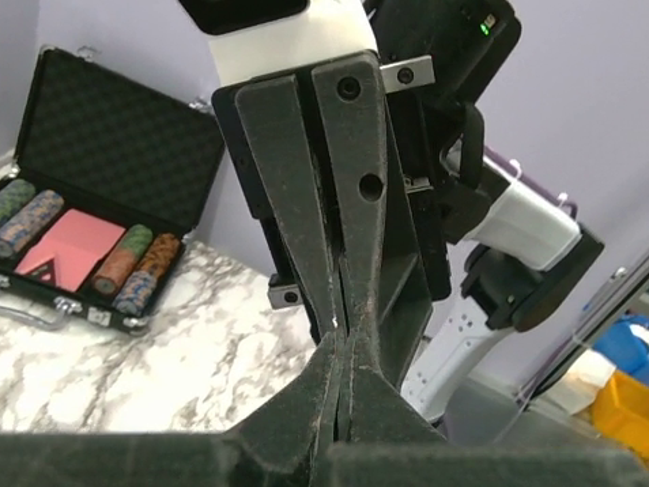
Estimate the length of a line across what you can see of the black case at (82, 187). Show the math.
Physical size ≈ 39.9 cm
Opposite edges: (22, 321), (131, 80)
Size in the image = √((131 - 22)² + (321 - 80)²) = 265 px
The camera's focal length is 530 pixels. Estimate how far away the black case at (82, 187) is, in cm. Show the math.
Distance = focal length × physical size / size in the image = 530 × 39.9 / 265 = 79.8 cm
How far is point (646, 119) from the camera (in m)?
0.73
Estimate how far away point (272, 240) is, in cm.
21.9
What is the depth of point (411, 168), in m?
0.21
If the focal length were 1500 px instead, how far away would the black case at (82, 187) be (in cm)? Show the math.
Distance = focal length × physical size / size in the image = 1500 × 39.9 / 265 = 225.8 cm
